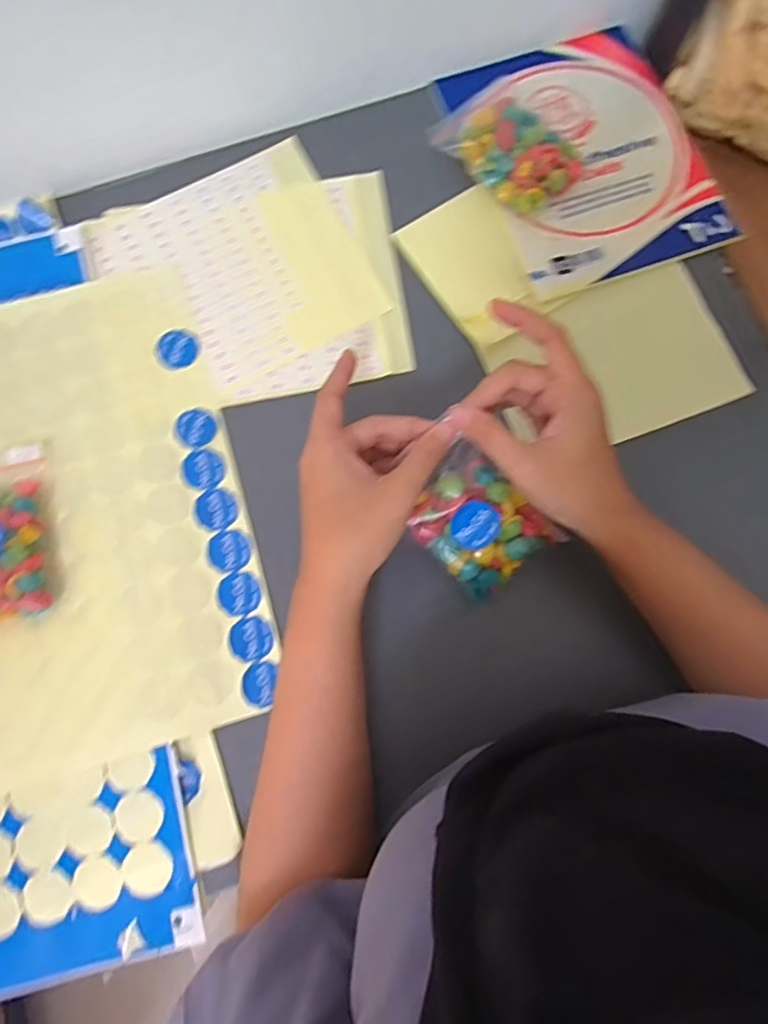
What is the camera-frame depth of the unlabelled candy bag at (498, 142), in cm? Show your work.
Opposite edges: (461, 107), (562, 196)
True size parallel to the image plane ≈ 9.9 cm
Apparent size = √((562 - 461)² + (196 - 107)²) = 135 px
Focal length ≈ 570 px
Depth = focal length · true size / apparent size = 570 · 9.9 / 135 = 41.8 cm
